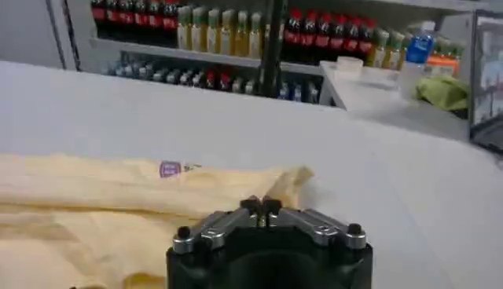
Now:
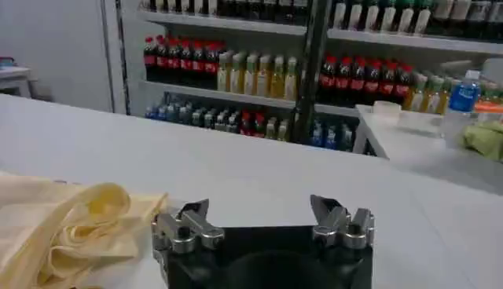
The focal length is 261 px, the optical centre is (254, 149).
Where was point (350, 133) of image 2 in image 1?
[316, 91]
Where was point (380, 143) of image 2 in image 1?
[341, 96]
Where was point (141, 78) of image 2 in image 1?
[91, 35]
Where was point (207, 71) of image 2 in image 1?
[166, 27]
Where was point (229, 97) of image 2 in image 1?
[191, 56]
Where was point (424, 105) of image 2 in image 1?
[386, 62]
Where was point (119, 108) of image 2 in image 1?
[72, 72]
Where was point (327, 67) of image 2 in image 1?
[292, 23]
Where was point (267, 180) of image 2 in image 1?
[226, 131]
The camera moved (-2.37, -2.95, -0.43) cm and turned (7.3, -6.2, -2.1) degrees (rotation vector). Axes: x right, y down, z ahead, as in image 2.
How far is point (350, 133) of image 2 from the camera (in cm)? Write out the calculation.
Match in image 1: (316, 91)
Lens distortion: small
Without the rotation = (316, 91) rotated by (-7.3, 6.2, 2.1) degrees = (347, 127)
Shift in y = 127 - 133 = -6 px, too small to triangulate
Estimated depth ≈ 135.4 cm
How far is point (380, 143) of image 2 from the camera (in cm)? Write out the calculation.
Match in image 1: (341, 96)
Lens distortion: small
Without the rotation = (341, 96) rotated by (-7.3, 6.2, 2.1) degrees = (373, 132)
Shift in y = 132 - 143 = -11 px
Pixels from centre = 132 - 149 = -17 px
Depth = (focal length * move down - pixels from centre * move ahead) / shift = (261 * (-2.95) - (-17) * (-0.43)) / (-11) = (-769.95 - 7.31) / (-11) = -777.26 / (-11) = 70.7 cm
